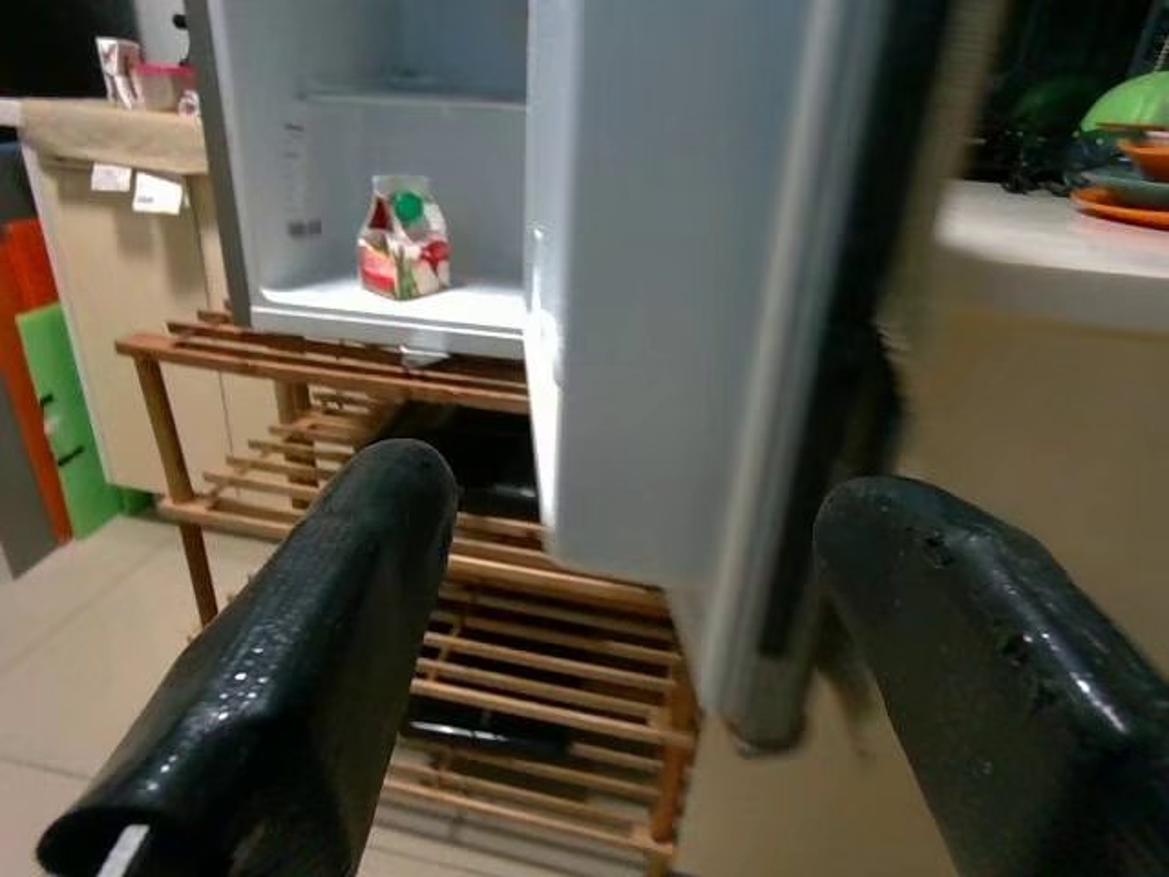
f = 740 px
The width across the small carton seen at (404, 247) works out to 86 mm.
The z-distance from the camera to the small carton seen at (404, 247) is 712 mm.
